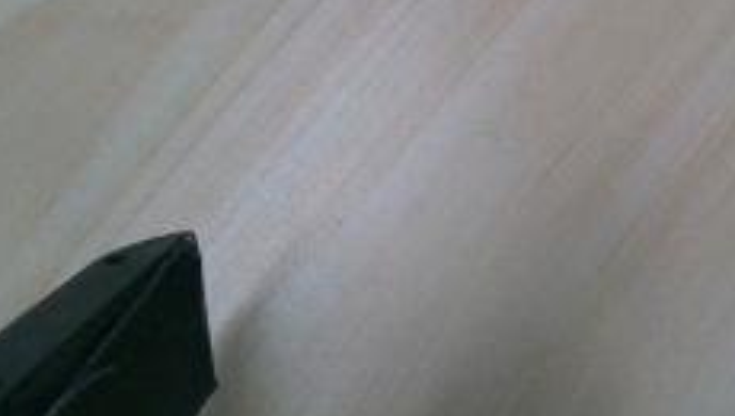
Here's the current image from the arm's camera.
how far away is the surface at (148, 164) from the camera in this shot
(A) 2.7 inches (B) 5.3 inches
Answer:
(B) 5.3 inches
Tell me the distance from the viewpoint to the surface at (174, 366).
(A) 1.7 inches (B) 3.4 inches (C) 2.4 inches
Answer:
(B) 3.4 inches
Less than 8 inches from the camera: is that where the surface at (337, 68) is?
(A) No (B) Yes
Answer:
(B) Yes
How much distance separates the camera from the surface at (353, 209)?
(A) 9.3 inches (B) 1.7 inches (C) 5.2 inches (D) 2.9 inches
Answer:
(C) 5.2 inches
